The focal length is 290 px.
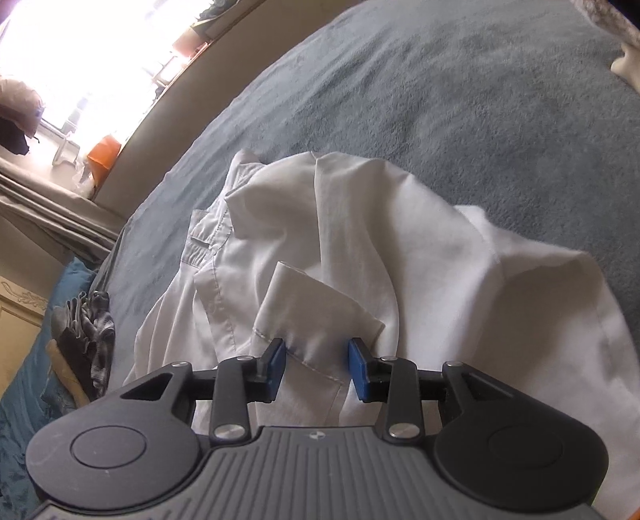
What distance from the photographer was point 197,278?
27.5cm

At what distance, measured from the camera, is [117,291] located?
0.559 meters

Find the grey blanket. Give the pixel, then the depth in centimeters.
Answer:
[460,100], 19.1 centimeters

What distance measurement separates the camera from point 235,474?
0.149 ft

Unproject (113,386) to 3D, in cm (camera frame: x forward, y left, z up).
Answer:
(40.3, 35.8, -19.6)

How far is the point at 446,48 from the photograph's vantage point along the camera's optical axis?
225mm

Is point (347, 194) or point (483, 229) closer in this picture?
point (483, 229)

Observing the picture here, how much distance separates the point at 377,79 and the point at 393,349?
28.2 cm

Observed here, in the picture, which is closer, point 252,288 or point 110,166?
point 252,288

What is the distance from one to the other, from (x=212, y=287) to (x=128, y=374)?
0.252m

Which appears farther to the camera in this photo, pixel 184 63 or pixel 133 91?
pixel 133 91

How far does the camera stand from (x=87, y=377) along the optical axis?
1.595 feet

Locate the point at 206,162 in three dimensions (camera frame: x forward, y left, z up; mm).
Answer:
(477, 197, 197)

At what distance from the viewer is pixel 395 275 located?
15.0cm

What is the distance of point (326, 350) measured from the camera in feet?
0.472

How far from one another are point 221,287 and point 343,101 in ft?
0.762

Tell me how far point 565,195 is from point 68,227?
5.643 ft

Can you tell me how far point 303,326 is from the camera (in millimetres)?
148
